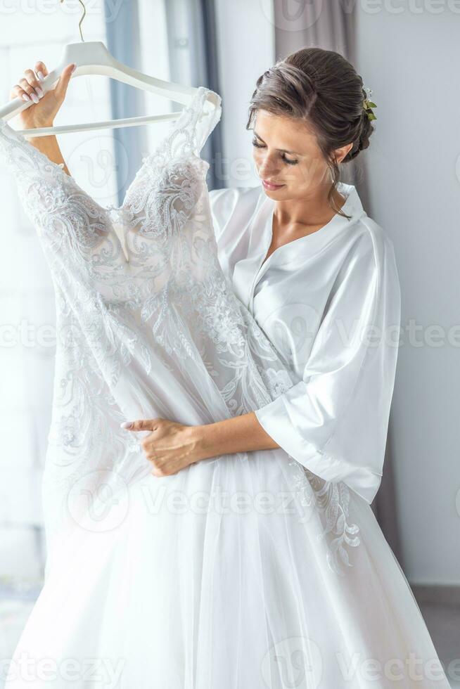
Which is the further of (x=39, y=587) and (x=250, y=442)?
(x=39, y=587)

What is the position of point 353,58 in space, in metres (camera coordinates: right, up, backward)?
(0.34, 0.80, -1.76)

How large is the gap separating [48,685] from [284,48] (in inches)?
64.1

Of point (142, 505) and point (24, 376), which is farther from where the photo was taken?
point (24, 376)

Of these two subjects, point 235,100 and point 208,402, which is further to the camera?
point 235,100

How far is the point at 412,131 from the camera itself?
180 centimetres

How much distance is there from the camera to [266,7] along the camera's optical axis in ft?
5.88

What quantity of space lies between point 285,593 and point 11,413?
1055mm

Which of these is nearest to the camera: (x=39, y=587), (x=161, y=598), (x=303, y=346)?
(x=161, y=598)

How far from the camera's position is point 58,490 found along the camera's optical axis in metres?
1.12

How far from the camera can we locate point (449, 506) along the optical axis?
196 centimetres

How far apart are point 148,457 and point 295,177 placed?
583 mm

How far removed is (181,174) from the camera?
111 cm

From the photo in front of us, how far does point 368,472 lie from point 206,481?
0.29 meters

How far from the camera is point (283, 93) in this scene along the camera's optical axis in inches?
44.1

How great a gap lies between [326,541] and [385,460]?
0.88 meters

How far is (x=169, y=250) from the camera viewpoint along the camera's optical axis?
1.12m

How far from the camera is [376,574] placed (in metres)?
1.14

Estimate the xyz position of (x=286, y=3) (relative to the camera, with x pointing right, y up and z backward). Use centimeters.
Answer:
(16, 96, -177)

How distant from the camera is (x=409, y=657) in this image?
3.67 ft

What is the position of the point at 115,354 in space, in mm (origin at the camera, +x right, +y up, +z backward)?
(-198, -18, -1094)

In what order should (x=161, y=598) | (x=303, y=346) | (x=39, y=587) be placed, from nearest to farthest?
1. (x=161, y=598)
2. (x=303, y=346)
3. (x=39, y=587)

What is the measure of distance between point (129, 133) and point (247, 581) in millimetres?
1285
